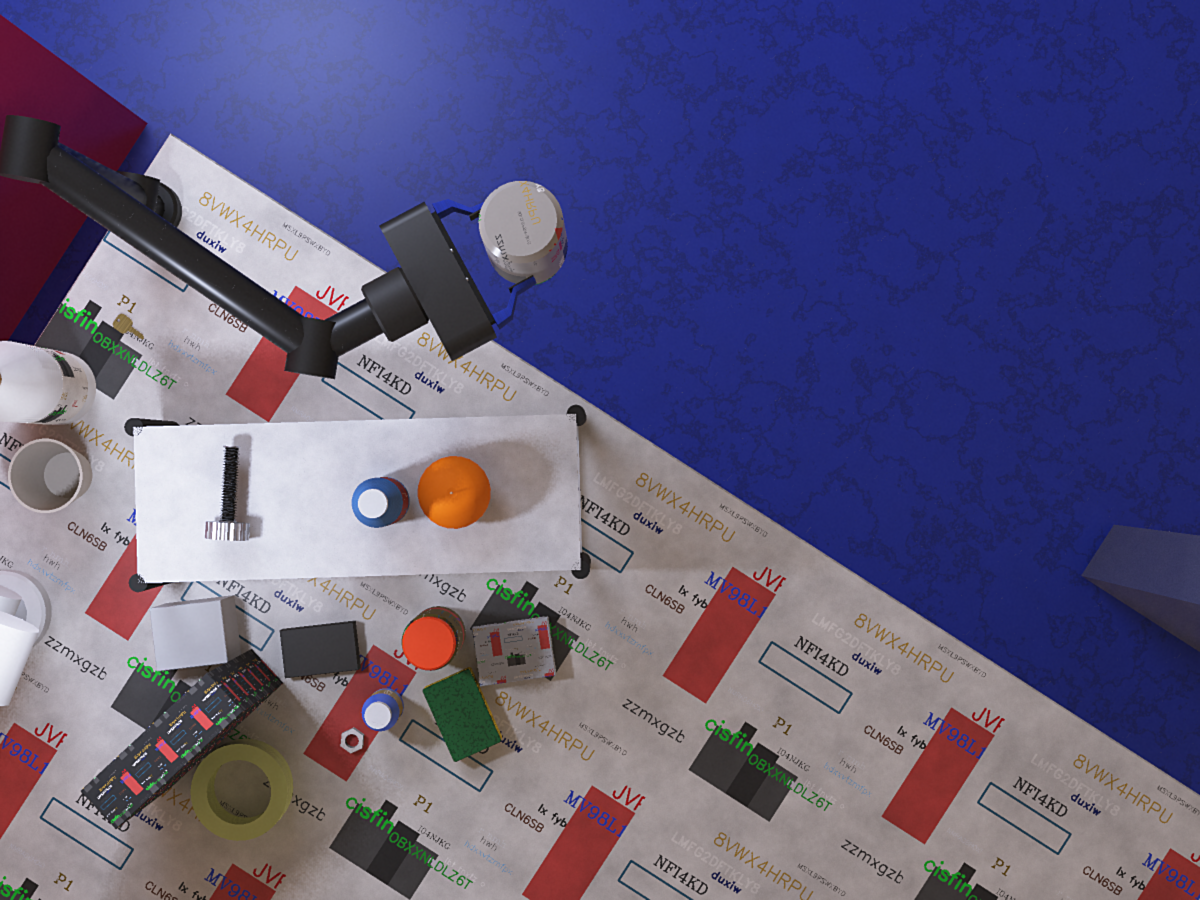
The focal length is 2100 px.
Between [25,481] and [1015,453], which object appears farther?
[1015,453]

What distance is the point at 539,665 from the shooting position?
98.22 inches

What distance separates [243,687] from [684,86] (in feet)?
4.776

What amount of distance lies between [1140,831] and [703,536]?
2.073 ft

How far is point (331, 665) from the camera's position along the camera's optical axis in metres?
2.495

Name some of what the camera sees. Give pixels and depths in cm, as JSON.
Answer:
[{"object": "box", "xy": [181, 737], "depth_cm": 223.4}, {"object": "bottle", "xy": [382, 709], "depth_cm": 242.7}]

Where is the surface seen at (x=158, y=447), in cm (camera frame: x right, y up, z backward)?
(-48.6, 0.3, -231.6)

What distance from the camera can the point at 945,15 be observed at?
3383 millimetres

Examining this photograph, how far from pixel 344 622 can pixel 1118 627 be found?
4.713ft

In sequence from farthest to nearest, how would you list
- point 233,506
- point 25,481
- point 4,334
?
point 4,334 > point 25,481 > point 233,506

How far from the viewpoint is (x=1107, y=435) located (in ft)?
11.089

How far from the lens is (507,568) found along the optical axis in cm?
231.5

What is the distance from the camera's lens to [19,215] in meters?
3.068

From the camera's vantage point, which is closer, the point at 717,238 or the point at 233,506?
the point at 233,506

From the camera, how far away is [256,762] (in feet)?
8.114

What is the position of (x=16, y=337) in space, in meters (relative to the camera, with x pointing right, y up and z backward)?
(-0.939, 0.181, -3.382)

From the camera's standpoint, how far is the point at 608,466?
2.522m

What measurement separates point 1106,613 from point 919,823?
0.978 metres
